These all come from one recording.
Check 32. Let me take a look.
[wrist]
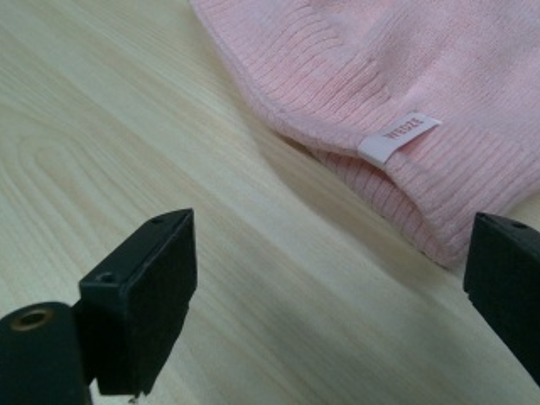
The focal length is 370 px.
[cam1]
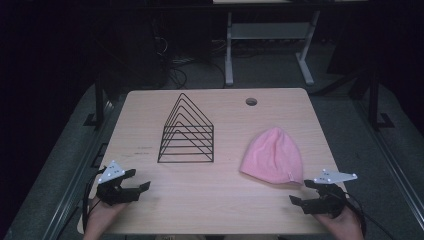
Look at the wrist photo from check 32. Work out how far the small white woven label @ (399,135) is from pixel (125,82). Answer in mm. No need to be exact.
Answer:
144
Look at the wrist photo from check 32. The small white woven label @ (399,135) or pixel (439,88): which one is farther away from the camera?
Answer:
pixel (439,88)
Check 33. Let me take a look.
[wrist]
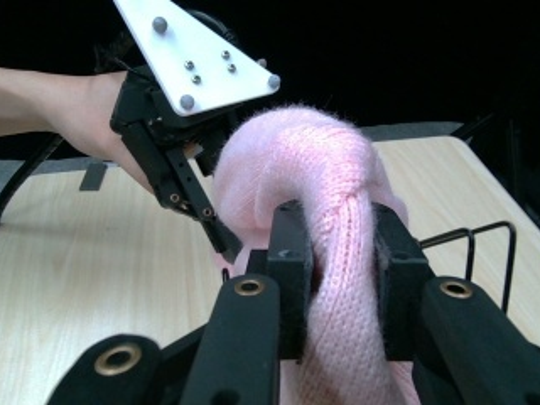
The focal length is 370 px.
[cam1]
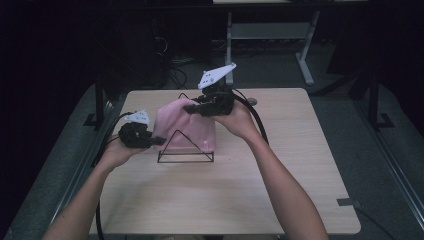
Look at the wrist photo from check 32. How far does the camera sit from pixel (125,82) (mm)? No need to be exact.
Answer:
194
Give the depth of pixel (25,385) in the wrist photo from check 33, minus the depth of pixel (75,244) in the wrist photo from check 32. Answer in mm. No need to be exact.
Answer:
148
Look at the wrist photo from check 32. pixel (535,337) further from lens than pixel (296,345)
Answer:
no
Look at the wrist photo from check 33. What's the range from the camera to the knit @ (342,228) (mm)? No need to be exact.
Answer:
82
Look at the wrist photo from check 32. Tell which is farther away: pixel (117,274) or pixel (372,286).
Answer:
pixel (372,286)
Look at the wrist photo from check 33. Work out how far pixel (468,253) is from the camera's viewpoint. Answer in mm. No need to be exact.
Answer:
396
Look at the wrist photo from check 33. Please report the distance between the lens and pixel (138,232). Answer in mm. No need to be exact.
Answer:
405
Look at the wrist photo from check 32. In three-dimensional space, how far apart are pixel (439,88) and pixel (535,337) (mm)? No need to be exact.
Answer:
107
